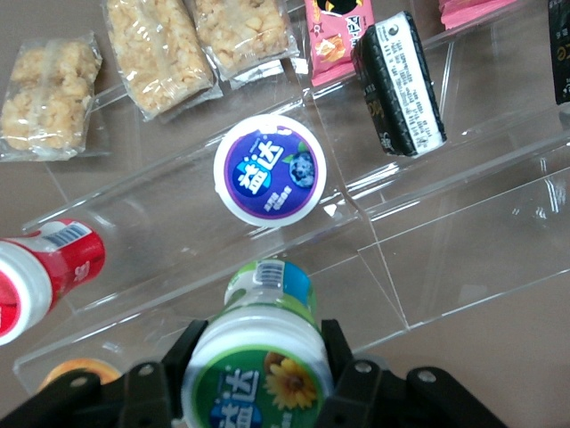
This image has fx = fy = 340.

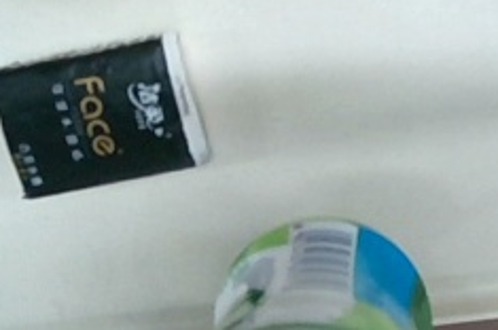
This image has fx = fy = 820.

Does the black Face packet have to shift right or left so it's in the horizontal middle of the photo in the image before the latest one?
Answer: left
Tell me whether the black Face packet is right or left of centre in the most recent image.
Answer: left
